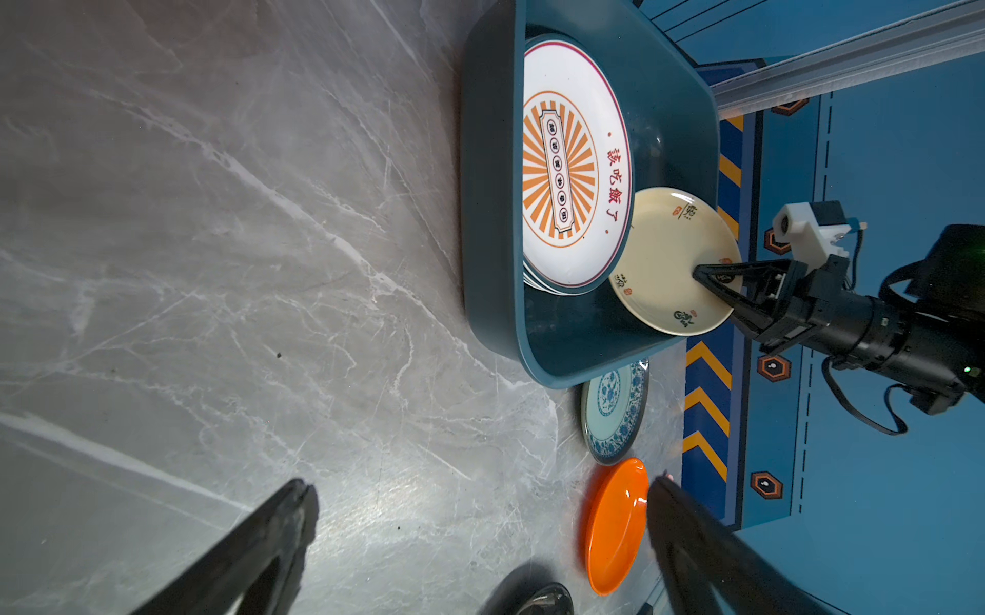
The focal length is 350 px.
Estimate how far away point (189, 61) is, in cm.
14.9
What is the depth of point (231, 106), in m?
0.160
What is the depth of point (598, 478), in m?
0.419
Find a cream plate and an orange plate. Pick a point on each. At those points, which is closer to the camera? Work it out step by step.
Cream plate: at (682, 238), depth ≈ 38.2 cm
Orange plate: at (617, 519), depth ≈ 44.8 cm
Comparison: 38.2 < 44.8
Answer: cream plate
